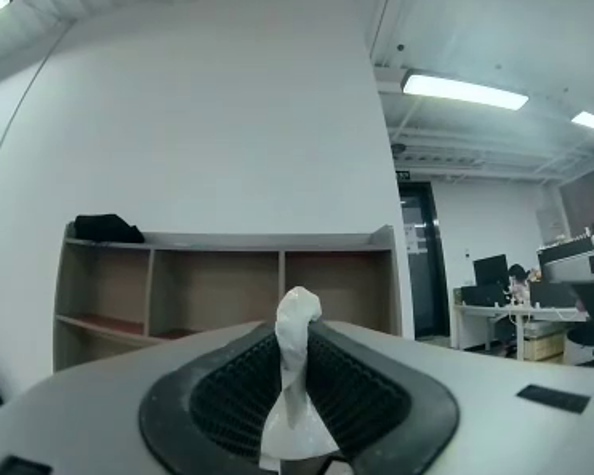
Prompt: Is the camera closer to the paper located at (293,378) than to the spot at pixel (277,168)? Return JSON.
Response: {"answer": true}

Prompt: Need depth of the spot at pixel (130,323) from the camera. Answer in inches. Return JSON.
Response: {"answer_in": 23.1}

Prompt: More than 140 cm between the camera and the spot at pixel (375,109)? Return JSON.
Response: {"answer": false}

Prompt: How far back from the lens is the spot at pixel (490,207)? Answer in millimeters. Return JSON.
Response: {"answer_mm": 3376}

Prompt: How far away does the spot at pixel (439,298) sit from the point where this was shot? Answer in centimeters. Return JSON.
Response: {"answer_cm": 327.0}

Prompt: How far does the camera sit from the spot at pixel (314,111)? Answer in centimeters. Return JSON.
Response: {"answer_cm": 75.1}

